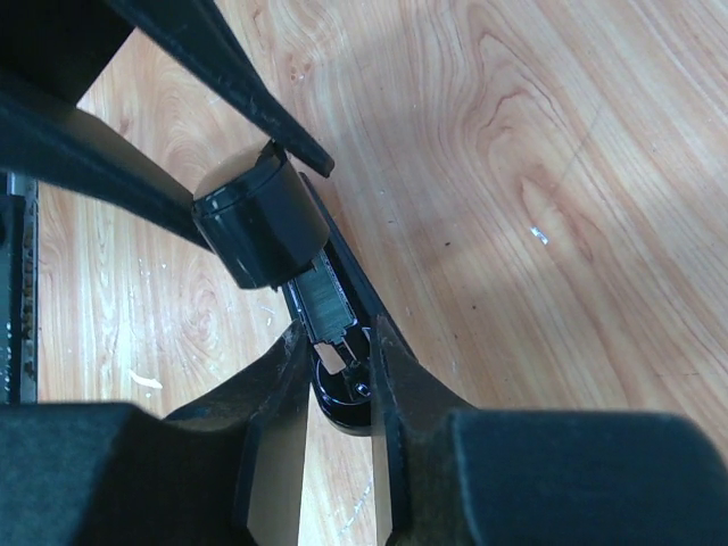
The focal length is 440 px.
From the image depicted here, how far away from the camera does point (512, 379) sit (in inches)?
7.02

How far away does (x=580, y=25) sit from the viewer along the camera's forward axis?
7.93 inches

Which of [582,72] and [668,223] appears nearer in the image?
[668,223]

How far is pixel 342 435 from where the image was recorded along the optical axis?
0.205 metres

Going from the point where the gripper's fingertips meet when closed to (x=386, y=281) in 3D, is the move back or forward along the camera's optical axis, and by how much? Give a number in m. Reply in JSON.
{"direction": "forward", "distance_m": 0.066}

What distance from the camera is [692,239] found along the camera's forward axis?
0.162 metres

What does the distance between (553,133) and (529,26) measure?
0.061 meters

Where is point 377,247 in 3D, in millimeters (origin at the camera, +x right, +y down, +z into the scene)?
(8, -11, 222)

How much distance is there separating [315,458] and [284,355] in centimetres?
12.3

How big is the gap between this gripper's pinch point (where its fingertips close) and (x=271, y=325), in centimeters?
10.0

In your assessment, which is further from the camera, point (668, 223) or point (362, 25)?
point (362, 25)

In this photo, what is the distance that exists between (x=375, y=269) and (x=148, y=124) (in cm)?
24.0

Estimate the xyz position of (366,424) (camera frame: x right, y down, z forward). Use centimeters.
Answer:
(0.2, 4.6, 13.1)

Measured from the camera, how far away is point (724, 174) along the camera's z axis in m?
0.162

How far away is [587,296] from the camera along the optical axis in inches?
6.81

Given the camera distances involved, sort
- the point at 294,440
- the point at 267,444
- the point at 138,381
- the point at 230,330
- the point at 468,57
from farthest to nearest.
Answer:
the point at 138,381 → the point at 230,330 → the point at 468,57 → the point at 294,440 → the point at 267,444

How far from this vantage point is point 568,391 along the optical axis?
168 millimetres

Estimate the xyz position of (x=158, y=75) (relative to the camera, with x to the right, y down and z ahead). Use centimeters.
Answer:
(-16.2, -15.6, 35.2)

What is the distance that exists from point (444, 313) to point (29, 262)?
0.367 m

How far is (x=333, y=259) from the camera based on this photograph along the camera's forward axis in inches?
5.97

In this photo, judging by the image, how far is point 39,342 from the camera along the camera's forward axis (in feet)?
1.102

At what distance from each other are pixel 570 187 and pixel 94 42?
181 millimetres

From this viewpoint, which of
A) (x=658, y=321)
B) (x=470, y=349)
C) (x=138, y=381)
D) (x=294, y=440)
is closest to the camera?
(x=294, y=440)

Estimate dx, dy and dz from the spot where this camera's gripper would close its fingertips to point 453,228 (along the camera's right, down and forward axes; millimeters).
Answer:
(49, -39, 57)

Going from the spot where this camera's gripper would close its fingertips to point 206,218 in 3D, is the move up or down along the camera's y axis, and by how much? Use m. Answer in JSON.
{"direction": "up", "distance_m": 0.031}

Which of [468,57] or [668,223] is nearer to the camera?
[668,223]

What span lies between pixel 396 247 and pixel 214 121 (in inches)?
6.87
